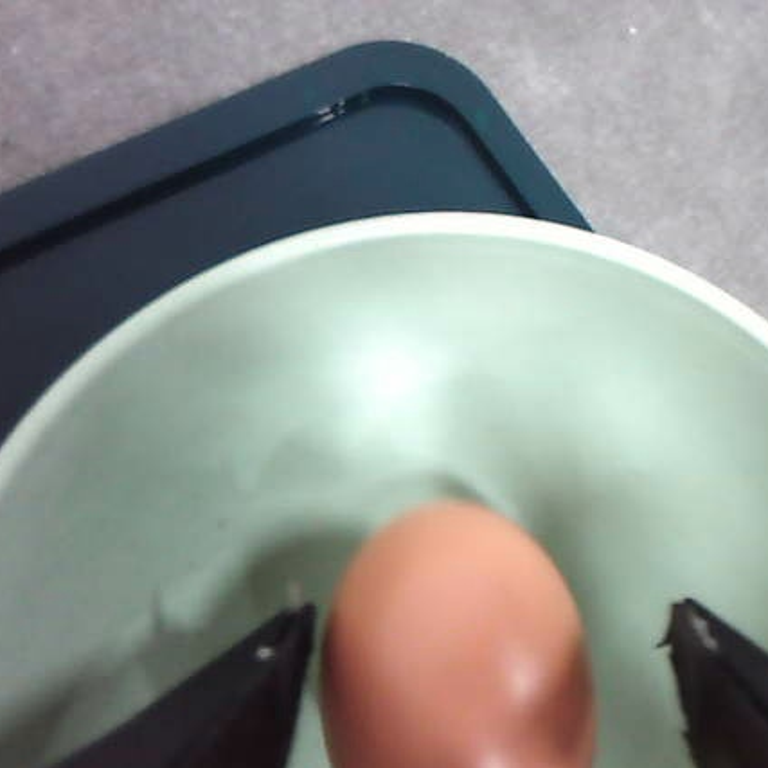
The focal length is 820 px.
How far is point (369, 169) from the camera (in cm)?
19.2
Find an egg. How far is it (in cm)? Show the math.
Position in the image: (459, 718)
Edge pixels: (321, 682), (590, 682)
Apparent size = 590 - 321 = 269 px
Real size ≈ 4.1 cm
Distance from the camera = focal length × real size / apparent size = 820 × 4.1 / 269 = 12.5 cm
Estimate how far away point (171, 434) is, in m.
0.122
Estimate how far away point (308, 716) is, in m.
0.150
